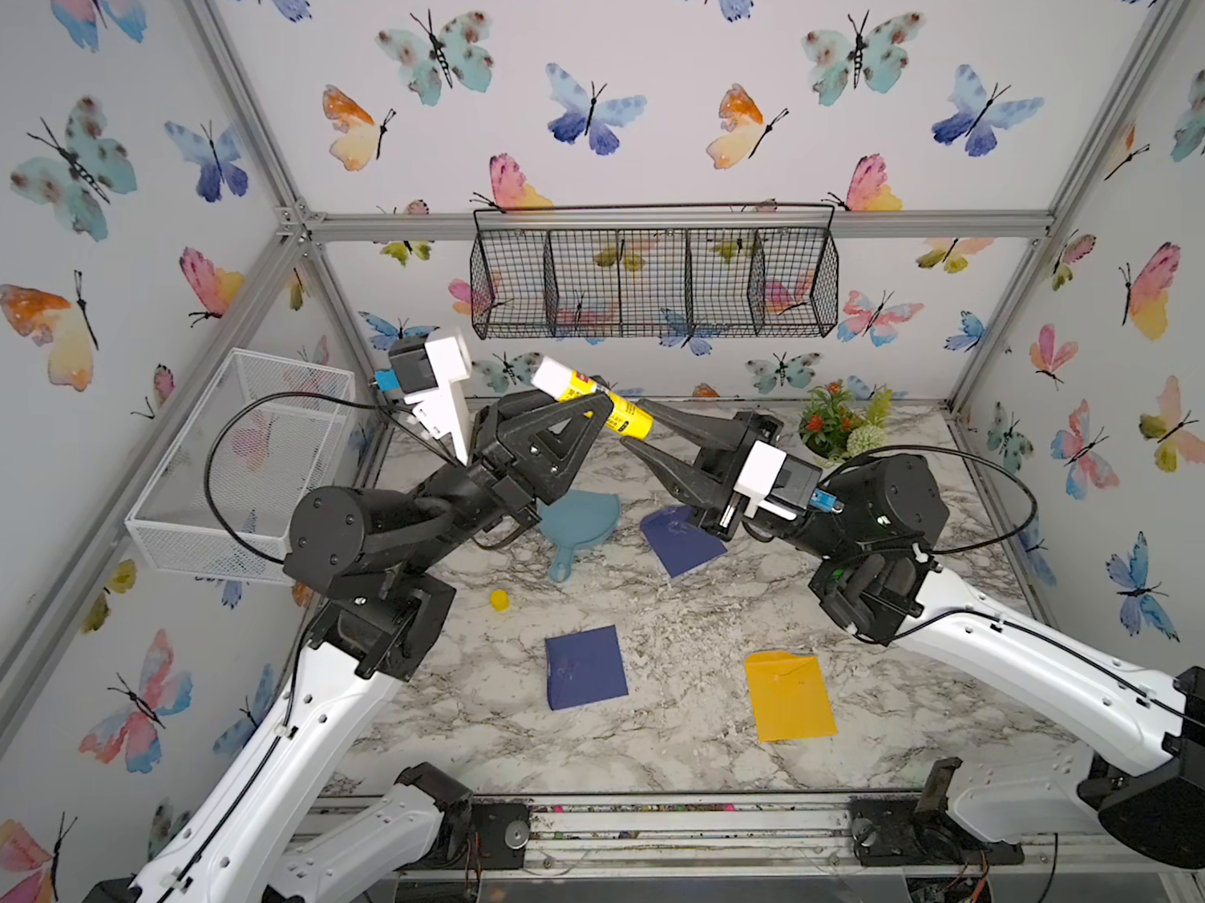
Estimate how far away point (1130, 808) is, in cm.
42.7
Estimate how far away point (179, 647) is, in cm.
74.0
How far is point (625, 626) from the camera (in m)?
0.937
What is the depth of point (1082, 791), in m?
0.491
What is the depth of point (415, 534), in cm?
38.6
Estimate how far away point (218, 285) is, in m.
0.822
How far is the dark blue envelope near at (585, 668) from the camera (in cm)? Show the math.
Opposite edges: (547, 675), (623, 660)
Real size ≈ 11.3 cm
Size in the image = √((623 − 547)² + (675 − 660)²) = 77 px
Focal length ≈ 600 px
Depth = focal length × real size / size in the image = 600 × 11.3 / 77 = 88.1 cm
